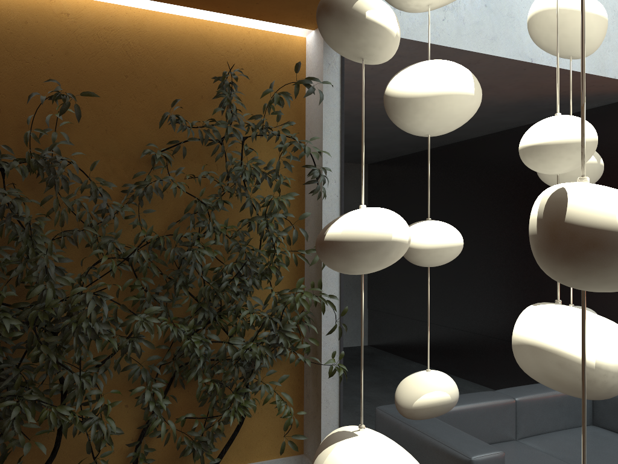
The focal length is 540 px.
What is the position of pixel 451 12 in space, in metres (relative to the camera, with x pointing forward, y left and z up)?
(3.52, -0.94, 1.44)

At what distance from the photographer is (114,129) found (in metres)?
2.89

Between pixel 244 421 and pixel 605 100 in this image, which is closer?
pixel 244 421

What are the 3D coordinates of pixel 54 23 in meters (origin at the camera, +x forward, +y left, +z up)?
(2.78, 1.32, 1.08)

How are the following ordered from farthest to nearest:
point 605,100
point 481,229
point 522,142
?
1. point 481,229
2. point 605,100
3. point 522,142

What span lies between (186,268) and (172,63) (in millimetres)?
1159

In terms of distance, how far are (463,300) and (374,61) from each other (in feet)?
21.6

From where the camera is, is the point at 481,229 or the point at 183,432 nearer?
the point at 183,432

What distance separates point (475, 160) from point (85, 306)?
5.31 metres

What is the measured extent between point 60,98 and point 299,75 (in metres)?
1.45

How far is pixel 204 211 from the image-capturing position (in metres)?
2.82

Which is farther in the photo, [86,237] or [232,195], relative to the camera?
[232,195]

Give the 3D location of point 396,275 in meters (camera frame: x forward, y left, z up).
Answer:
(8.11, -1.32, -0.66)

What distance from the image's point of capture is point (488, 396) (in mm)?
3652

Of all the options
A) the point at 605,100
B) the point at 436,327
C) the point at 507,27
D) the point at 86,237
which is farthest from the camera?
the point at 436,327

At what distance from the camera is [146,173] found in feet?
9.70

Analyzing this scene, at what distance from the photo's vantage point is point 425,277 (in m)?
7.45

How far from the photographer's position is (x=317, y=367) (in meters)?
3.16

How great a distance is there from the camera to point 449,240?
2.15ft

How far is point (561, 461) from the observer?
3.27 meters

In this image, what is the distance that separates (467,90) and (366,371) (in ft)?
22.2

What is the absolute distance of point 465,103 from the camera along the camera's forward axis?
650 mm

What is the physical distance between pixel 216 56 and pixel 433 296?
5.09 metres
